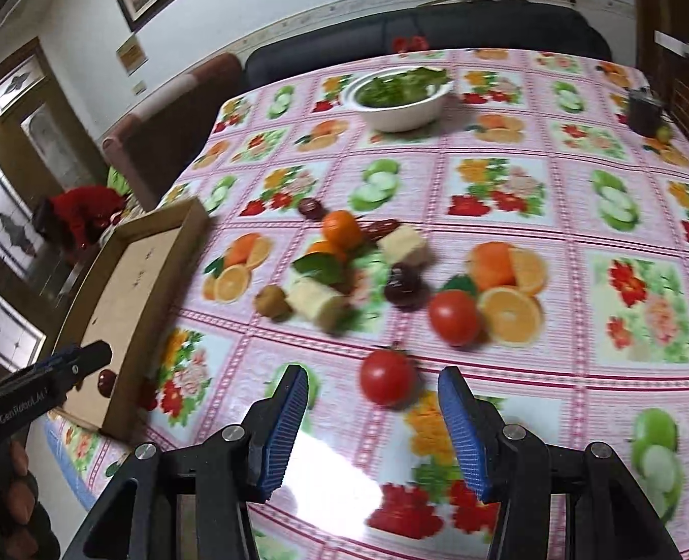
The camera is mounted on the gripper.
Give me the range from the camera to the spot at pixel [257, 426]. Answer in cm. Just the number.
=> 8.2
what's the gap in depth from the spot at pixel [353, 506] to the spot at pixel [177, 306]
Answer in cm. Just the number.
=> 16.2
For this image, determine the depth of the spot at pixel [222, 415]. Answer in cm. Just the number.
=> 21.1
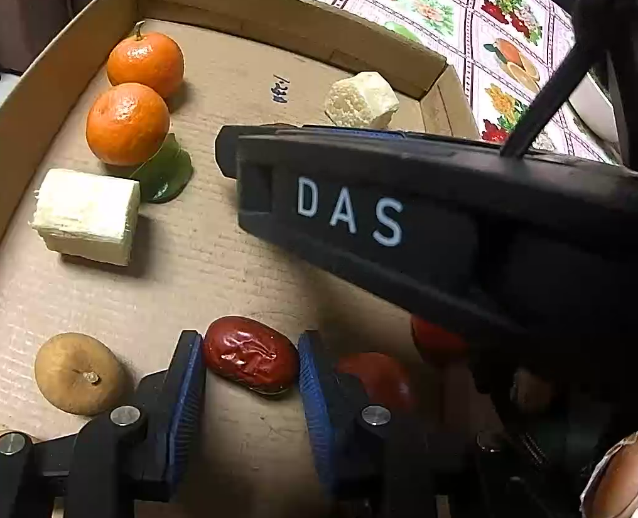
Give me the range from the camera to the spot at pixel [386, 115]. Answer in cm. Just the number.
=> 19.0
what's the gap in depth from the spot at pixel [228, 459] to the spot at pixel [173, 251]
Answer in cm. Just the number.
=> 2.3
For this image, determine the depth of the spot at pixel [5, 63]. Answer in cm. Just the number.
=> 93.3
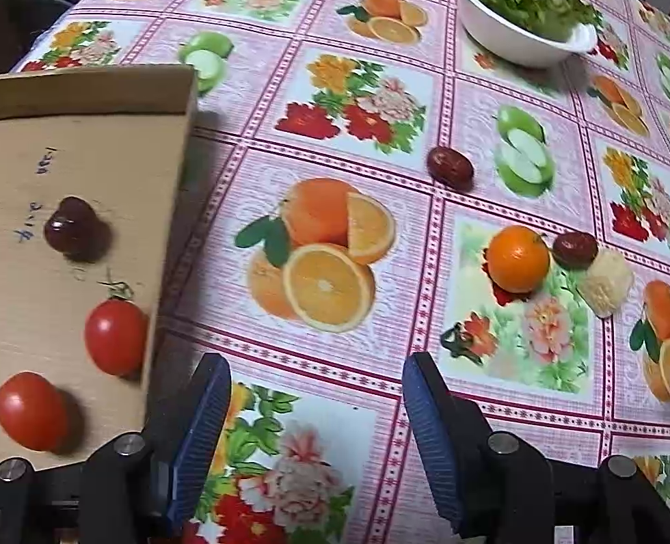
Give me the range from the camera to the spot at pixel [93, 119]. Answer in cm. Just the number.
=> 23.9
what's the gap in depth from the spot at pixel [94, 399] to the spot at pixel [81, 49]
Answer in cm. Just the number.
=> 11.1
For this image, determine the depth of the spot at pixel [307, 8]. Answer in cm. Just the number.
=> 32.4
